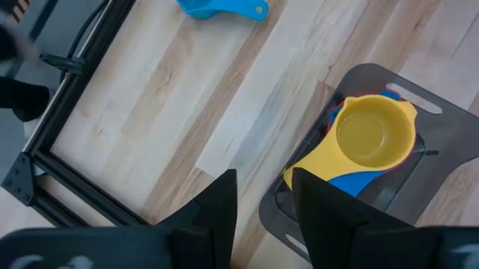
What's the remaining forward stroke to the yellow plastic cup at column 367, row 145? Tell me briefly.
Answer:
Still 17.4 cm.
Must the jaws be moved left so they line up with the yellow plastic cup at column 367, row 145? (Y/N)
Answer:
N
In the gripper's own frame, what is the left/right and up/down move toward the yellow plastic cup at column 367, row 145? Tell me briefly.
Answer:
Shift 14.0 cm right and 5.4 cm down.
